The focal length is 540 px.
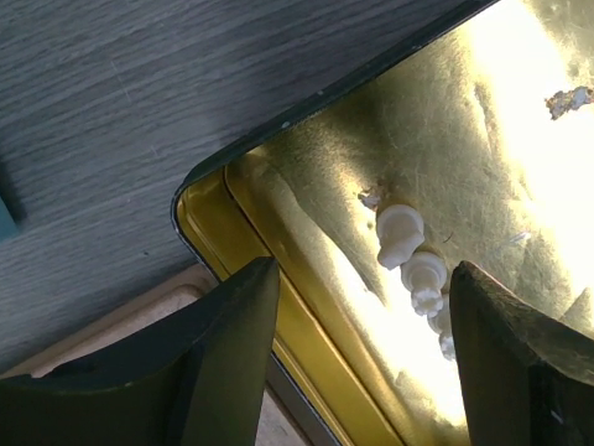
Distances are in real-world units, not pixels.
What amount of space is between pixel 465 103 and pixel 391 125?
0.028m

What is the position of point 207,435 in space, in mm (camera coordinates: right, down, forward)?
(-14, 34, 88)

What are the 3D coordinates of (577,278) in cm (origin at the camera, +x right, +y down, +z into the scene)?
(11.0, 2.2, 19.8)

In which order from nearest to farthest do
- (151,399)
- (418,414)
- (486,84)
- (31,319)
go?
(151,399) → (486,84) → (418,414) → (31,319)

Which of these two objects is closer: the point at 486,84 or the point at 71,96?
the point at 486,84

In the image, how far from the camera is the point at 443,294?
209 millimetres

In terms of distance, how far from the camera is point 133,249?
23.1 cm

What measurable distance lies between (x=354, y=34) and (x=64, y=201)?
13.4 cm

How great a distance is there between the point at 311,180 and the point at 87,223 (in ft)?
0.312

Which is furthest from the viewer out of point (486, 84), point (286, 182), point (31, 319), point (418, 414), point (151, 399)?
point (31, 319)

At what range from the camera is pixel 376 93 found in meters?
0.190

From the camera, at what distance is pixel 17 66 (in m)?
0.213

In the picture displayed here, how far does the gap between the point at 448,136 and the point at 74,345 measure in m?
0.167

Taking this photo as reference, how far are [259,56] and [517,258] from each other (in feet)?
0.408

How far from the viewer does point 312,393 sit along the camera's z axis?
182mm

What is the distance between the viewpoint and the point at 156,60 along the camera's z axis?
203 mm

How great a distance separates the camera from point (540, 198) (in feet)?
0.626

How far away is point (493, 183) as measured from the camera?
0.193 meters

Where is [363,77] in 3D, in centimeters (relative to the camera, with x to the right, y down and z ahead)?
(1.8, -3.9, 14.1)

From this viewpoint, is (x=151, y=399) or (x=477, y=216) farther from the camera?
(x=477, y=216)

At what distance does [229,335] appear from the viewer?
10.0 centimetres

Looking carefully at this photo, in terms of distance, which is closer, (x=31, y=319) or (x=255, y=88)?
(x=255, y=88)

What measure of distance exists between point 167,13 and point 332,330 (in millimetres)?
137
